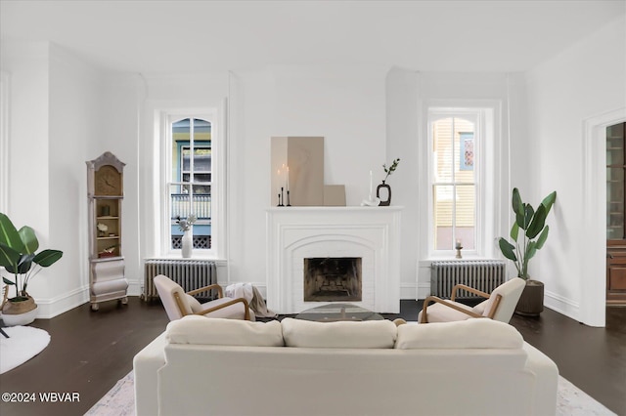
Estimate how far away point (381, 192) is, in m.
4.840
